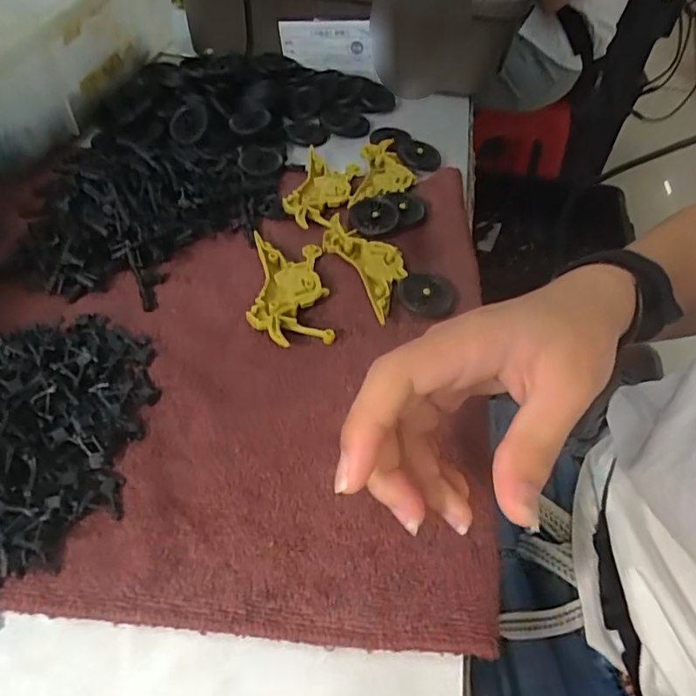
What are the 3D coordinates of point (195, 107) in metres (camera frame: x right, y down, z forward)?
(-0.134, -0.211, 0.463)

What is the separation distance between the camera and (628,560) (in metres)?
0.291

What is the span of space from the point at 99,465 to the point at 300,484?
10.1cm

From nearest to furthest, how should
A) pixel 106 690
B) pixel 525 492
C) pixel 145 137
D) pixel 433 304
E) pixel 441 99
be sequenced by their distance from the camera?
pixel 525 492, pixel 106 690, pixel 433 304, pixel 145 137, pixel 441 99

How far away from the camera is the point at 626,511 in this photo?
1.021 ft

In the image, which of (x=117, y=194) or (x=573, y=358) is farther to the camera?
(x=117, y=194)

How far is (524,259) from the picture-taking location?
1.104 m

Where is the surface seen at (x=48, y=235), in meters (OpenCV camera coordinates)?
(-0.202, -0.076, 0.361)

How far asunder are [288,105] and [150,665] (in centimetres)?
46.2

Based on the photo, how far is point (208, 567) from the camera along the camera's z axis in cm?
24.6

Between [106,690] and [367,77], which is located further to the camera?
[367,77]

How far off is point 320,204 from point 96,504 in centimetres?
25.7

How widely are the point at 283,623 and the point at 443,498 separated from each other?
0.088 metres

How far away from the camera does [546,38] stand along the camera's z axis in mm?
1028

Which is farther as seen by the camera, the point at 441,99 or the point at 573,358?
the point at 441,99

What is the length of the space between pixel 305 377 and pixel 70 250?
0.579ft

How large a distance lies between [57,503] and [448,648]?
18.7cm

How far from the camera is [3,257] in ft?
1.176

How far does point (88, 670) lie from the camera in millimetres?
225

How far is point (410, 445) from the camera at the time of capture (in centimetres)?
22.5

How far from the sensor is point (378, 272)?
14.30 inches

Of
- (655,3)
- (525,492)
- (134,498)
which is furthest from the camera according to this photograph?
(655,3)

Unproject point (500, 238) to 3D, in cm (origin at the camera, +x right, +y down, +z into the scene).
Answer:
(33.9, -24.3, 116.7)
